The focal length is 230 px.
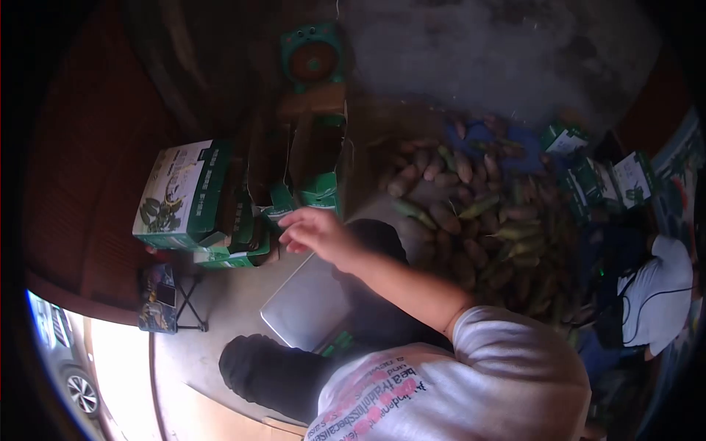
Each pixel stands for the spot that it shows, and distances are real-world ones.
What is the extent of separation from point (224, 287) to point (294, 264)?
342 millimetres

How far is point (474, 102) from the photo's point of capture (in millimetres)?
1255

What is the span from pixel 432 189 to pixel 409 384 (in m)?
0.868

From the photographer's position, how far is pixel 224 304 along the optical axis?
2.491 feet

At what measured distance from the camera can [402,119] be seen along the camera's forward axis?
1191 millimetres

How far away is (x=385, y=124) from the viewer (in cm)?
116.7

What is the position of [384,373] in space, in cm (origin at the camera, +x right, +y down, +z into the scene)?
(1.9, 19.6, 23.9)

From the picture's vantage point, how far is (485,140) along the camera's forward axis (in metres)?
1.161

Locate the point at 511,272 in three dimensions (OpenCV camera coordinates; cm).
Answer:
(53.5, 20.1, 71.5)

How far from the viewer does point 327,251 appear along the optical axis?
299 mm

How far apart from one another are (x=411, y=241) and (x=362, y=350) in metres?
0.433

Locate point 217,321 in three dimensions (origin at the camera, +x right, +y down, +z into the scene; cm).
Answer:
(-63.1, 42.3, 71.1)

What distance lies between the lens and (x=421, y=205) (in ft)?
3.077

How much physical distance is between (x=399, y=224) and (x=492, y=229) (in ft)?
1.306

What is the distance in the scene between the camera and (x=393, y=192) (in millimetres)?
950

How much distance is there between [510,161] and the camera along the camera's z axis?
3.662 feet
